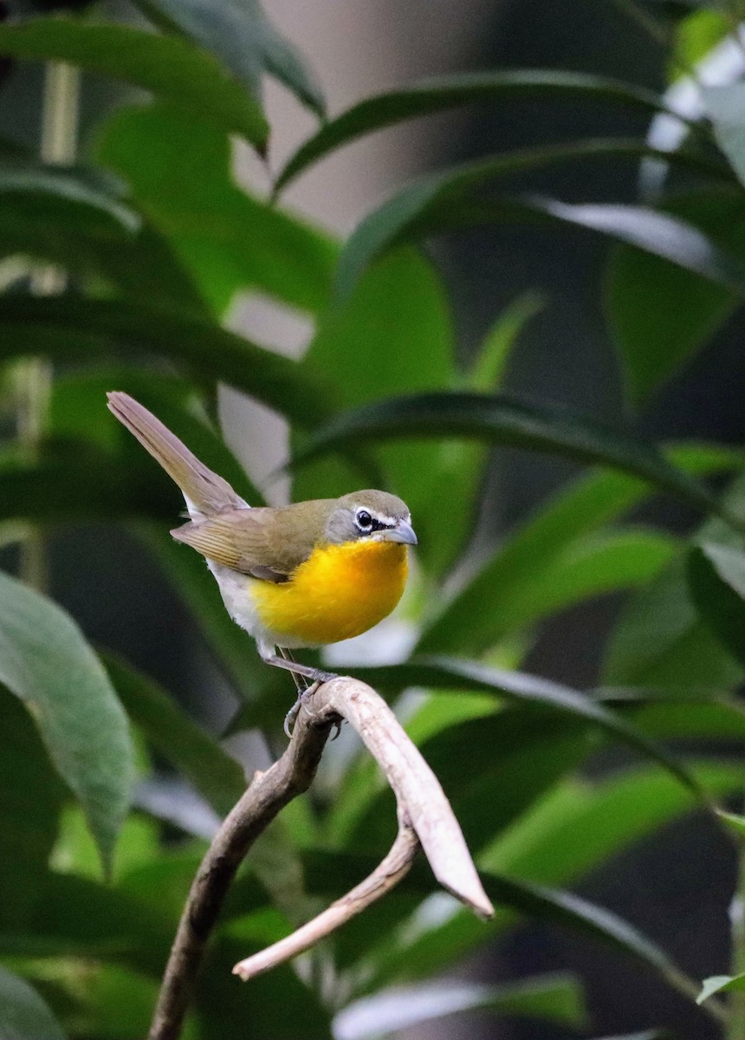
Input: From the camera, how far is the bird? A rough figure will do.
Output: approx. 917 millimeters
